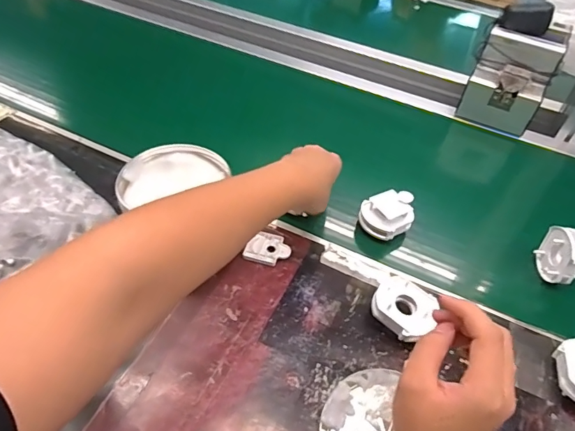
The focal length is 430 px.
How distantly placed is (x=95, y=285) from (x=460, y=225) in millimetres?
924

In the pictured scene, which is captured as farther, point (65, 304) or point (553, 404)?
point (553, 404)

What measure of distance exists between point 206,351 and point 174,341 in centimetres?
3.5

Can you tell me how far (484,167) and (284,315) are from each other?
58.0cm

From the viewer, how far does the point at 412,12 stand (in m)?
1.504

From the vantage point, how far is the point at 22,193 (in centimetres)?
54.8

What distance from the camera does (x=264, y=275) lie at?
20.81 inches

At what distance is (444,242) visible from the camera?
3.513 feet

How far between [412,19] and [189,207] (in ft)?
4.830

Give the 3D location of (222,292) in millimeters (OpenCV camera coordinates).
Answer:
(-77, 91, 507)

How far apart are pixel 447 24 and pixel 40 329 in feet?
5.191

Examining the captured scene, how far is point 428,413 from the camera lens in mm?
311

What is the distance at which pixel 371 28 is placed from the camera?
1577 millimetres

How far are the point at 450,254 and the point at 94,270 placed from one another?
0.969m

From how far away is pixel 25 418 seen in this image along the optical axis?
20.6 cm

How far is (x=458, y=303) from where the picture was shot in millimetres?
329

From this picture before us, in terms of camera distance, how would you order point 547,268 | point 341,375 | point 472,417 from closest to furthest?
1. point 472,417
2. point 341,375
3. point 547,268

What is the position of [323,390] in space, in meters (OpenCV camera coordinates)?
(0.037, 0.179, 0.439)

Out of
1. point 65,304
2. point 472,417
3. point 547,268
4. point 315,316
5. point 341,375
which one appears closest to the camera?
point 65,304

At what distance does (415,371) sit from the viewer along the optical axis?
0.324m

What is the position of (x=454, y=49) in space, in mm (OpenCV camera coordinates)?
(576, -574, 1479)

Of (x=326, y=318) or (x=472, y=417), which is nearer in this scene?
(x=472, y=417)

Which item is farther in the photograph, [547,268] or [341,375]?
[547,268]
